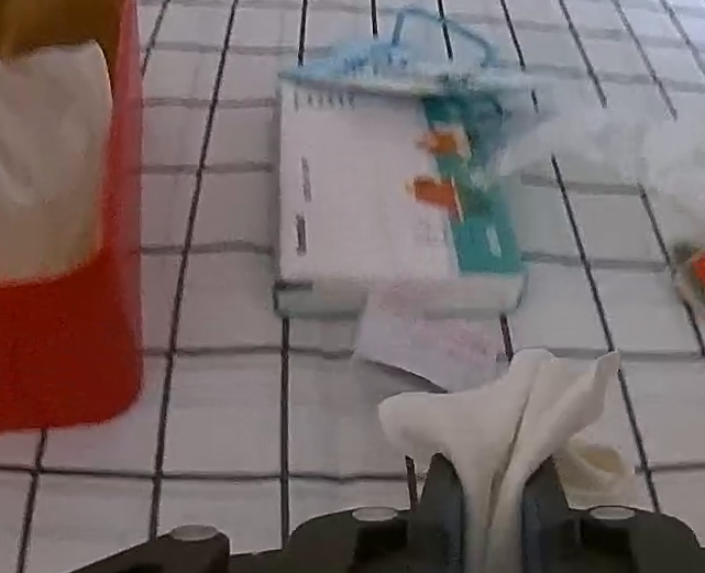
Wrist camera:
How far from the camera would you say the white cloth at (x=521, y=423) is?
Approximately 0.141 m.
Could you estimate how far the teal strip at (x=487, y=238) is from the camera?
0.287 m from the camera.
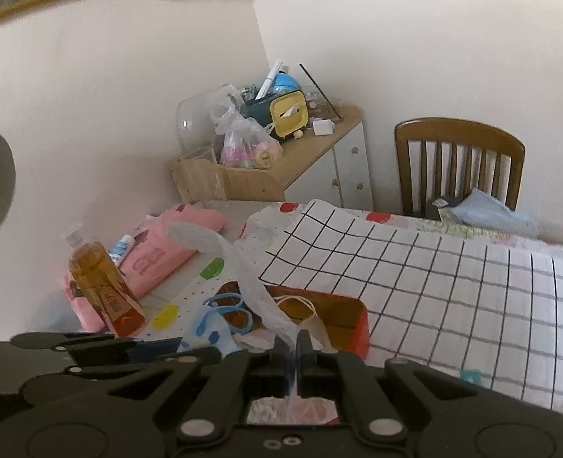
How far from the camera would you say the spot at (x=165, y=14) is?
Approximately 0.735 m.
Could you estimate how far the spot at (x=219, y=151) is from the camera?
0.779 m from the camera.
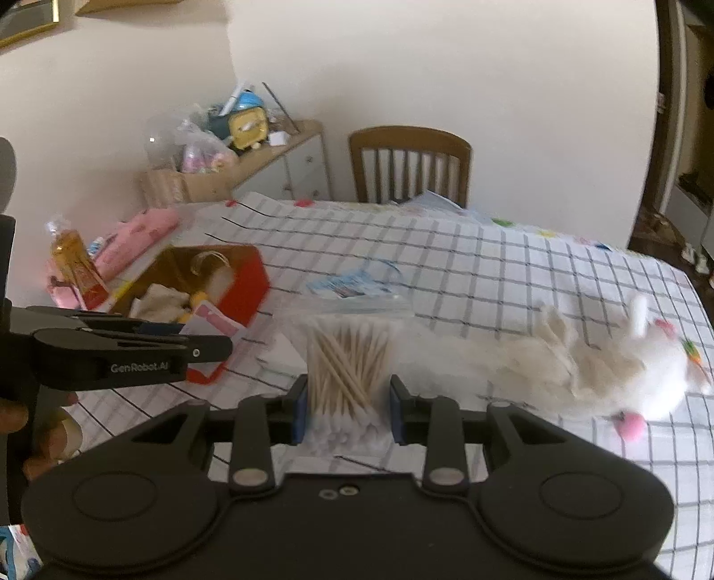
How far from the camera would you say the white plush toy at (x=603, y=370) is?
Approximately 0.247 m.
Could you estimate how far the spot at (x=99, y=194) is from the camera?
0.687 m from the camera.
